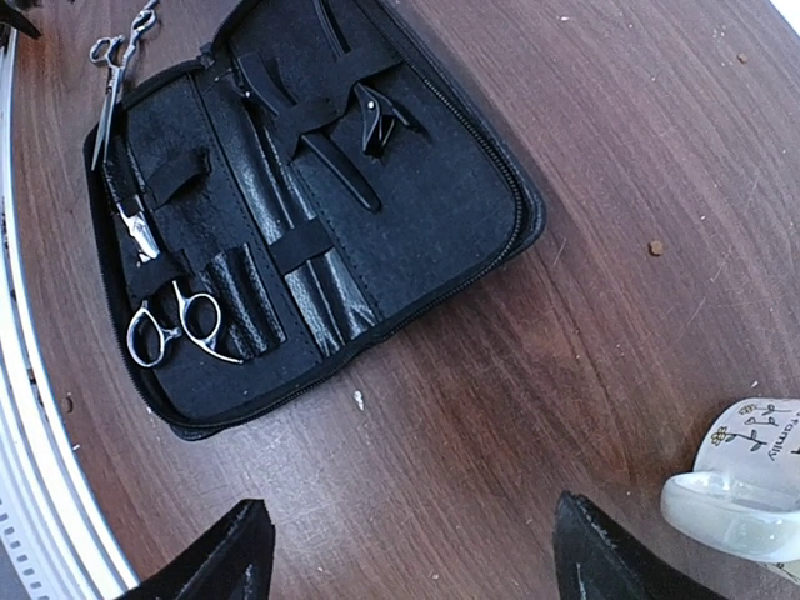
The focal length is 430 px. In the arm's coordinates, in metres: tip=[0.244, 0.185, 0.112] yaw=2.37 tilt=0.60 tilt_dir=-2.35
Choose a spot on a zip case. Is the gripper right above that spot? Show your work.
Zip case: at (313, 180)
Going straight down, the gripper lands at: (411, 453)
Offset right in the picture ≈ -0.045 m
Offset up in the picture ≈ 0.129 m
Picture right, in the arm's axes = (cos(yaw), sin(yaw)) = (cos(2.37), sin(2.37)) = (-0.717, 0.697)
Picture up, in the arm's axes = (-sin(yaw), cos(yaw)) = (-0.697, -0.717)
Move = offset right * picture right + offset up * picture up = -0.045 * (-0.717, 0.697) + 0.129 * (-0.697, -0.717) = (-0.058, -0.124) m
Target = tip + move = (0.244, 0.185) + (-0.058, -0.124) = (0.186, 0.061) m
Length of the move = sqrt((-0.058)^2 + (-0.124)^2) = 0.137 m
Lined up (within 0.02 m)? 0.137 >= 0.02, so no
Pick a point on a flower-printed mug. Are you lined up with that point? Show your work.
Flower-printed mug: at (738, 503)
Going straight down, the gripper lands at: (411, 453)
Offset right in the picture ≈ 0.126 m
Offset up in the picture ≈ -0.022 m
Picture right, in the arm's axes = (cos(yaw), sin(yaw)) = (cos(2.37), sin(2.37)) = (-0.717, 0.697)
Picture up, in the arm's axes = (-sin(yaw), cos(yaw)) = (-0.697, -0.717)
Move = offset right * picture right + offset up * picture up = 0.126 * (-0.717, 0.697) + (-0.022) * (-0.697, -0.717) = (-0.075, 0.104) m
Target = tip + move = (0.244, 0.185) + (-0.075, 0.104) = (0.169, 0.289) m
Length of the move = sqrt((-0.075)^2 + 0.104^2) = 0.128 m
Lined up (within 0.02 m)? 0.128 >= 0.02, so no
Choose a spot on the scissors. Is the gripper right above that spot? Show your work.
Scissors: at (104, 53)
Going straight down, the gripper lands at: (411, 453)
Offset right in the picture ≈ -0.237 m
Offset up in the picture ≈ 0.276 m
Picture right, in the arm's axes = (cos(yaw), sin(yaw)) = (cos(2.37), sin(2.37)) = (-0.717, 0.697)
Picture up, in the arm's axes = (-sin(yaw), cos(yaw)) = (-0.697, -0.717)
Move = offset right * picture right + offset up * picture up = -0.237 * (-0.717, 0.697) + 0.276 * (-0.697, -0.717) = (-0.022, -0.363) m
Target = tip + move = (0.244, 0.185) + (-0.022, -0.363) = (0.222, -0.178) m
Length of the move = sqrt((-0.022)^2 + (-0.363)^2) = 0.364 m
Lined up (within 0.02 m)? 0.364 >= 0.02, so no
